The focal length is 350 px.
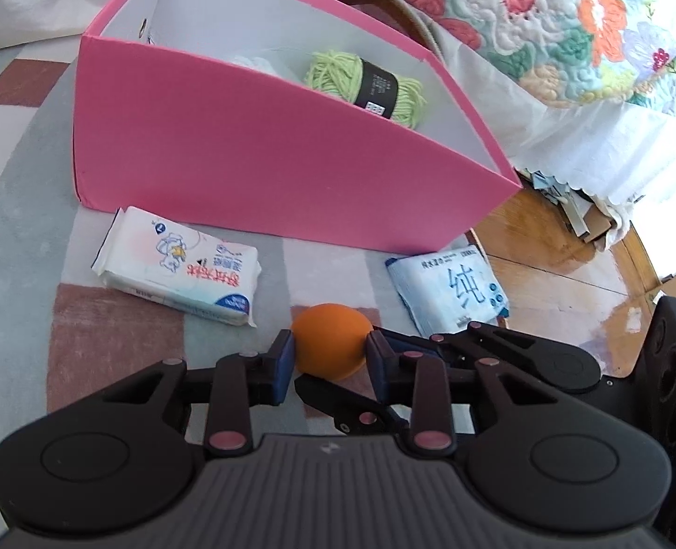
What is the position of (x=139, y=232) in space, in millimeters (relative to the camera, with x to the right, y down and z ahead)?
(-100, -20, 154)

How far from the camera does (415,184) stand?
205mm

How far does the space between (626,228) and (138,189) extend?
41.80 inches

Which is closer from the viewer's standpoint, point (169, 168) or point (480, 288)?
point (169, 168)

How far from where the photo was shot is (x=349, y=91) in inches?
10.90

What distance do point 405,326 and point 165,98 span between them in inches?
8.40

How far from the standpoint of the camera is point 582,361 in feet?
0.492

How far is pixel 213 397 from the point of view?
0.250 ft

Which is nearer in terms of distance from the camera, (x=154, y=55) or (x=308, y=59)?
(x=154, y=55)

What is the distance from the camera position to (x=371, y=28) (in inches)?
11.05

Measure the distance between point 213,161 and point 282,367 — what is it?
106 mm

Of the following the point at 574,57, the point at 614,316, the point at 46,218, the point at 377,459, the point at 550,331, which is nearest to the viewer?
the point at 377,459

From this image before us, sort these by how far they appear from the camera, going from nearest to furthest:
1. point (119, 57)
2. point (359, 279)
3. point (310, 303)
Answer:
point (119, 57) → point (310, 303) → point (359, 279)

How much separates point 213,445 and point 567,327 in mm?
541

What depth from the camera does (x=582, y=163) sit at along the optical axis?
0.530m

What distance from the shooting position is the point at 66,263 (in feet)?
0.466

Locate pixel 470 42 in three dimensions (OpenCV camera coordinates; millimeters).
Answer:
(156, -266, 319)

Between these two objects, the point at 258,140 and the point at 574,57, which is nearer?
the point at 258,140

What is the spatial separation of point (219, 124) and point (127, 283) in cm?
8.7

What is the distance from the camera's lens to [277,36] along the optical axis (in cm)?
27.1

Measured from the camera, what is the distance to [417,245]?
28.0cm

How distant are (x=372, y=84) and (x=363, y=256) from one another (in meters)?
0.158

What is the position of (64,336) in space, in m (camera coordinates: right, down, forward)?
(-0.130, 0.032, 0.127)
